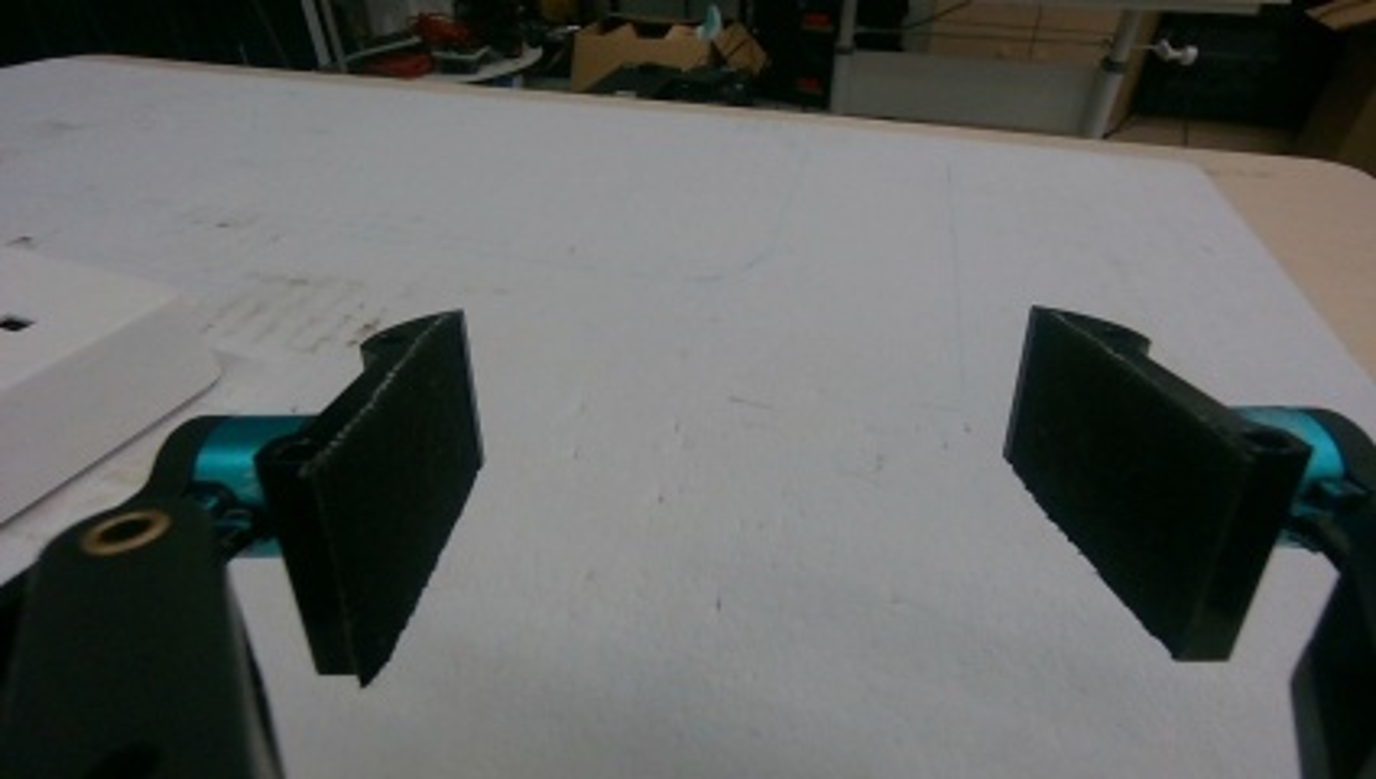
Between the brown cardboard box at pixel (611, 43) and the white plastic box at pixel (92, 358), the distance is 2.555 meters.
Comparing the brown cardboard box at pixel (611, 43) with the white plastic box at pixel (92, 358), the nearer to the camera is the white plastic box.
